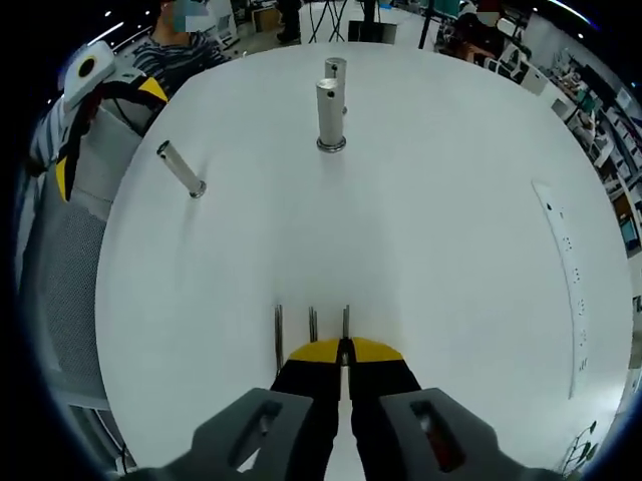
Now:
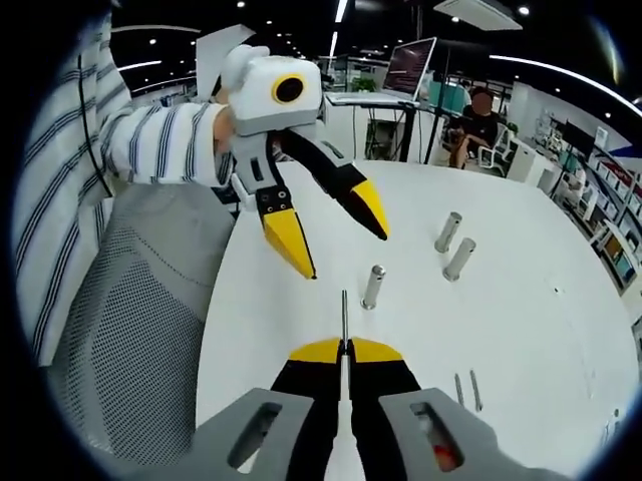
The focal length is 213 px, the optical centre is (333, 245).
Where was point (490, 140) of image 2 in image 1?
[497, 54]
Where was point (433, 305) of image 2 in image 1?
[280, 182]
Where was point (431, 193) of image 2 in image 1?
[363, 62]
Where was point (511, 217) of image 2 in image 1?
[489, 100]
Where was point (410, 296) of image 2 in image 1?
[251, 172]
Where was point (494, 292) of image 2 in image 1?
[416, 172]
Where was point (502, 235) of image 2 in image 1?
[464, 110]
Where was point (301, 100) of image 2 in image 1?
out of view
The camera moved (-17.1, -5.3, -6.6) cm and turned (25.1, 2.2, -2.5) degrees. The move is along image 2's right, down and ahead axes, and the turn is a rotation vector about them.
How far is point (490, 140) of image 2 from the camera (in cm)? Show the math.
Same point in image 1: (497, 54)
Lens distortion: too large to triangulate
Estimated depth ≈ 152.6 cm
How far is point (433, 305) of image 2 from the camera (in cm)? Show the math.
Same point in image 1: (280, 182)
Lens distortion: too large to triangulate
Estimated depth ≈ 23.3 cm
